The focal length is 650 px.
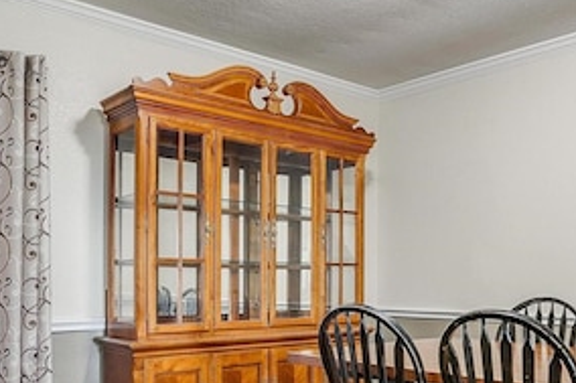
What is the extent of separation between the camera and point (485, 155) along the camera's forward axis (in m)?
3.97

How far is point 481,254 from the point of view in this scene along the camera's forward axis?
3915 millimetres

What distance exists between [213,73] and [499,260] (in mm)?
1932

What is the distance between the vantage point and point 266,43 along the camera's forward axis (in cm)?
406

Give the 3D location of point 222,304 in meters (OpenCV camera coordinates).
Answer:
(-0.33, 0.61, 3.52)

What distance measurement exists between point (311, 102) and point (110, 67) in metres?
1.06

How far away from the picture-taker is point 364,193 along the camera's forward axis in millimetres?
4203

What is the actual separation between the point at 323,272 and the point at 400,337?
6.22 ft

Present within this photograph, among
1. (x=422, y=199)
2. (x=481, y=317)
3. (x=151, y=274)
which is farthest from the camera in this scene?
(x=422, y=199)

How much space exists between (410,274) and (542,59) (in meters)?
1.65

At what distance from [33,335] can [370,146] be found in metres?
2.16

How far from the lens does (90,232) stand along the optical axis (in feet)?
11.8

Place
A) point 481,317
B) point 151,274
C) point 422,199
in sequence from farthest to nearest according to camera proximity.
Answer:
1. point 422,199
2. point 151,274
3. point 481,317

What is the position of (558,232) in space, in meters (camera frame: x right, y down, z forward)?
(1.54, 0.22, 3.48)

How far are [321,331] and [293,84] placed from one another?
1.99 m

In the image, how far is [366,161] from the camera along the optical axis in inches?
178

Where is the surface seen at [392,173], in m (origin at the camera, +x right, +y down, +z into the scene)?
(0.76, -0.13, 4.64)

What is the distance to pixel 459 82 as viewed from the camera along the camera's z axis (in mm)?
4196

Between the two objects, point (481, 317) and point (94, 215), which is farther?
point (94, 215)

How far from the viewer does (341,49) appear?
13.3 ft

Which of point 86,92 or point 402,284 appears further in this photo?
point 402,284

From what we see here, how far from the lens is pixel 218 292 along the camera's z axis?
11.5 feet
